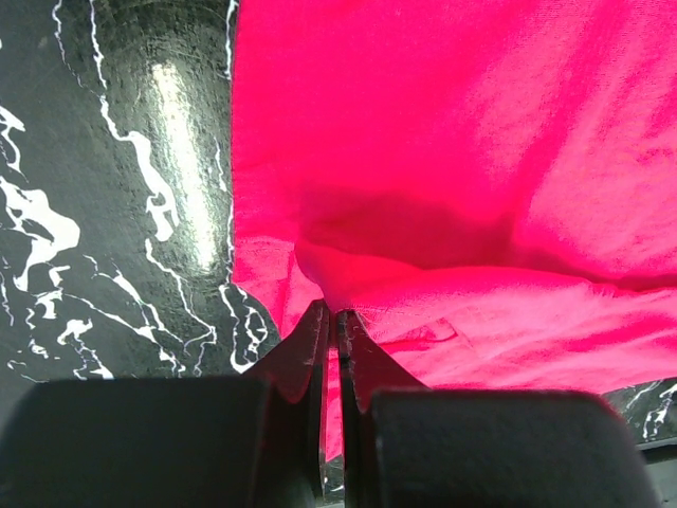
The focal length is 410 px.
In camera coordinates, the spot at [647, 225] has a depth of 0.24 m.
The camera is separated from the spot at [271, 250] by 0.21 m.
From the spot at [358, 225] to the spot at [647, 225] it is 0.18 m.
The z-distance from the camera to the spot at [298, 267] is 0.22 m.
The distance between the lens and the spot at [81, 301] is 0.21 m.
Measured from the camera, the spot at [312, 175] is 0.20 m away.
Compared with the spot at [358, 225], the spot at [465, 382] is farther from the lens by 0.07 m.
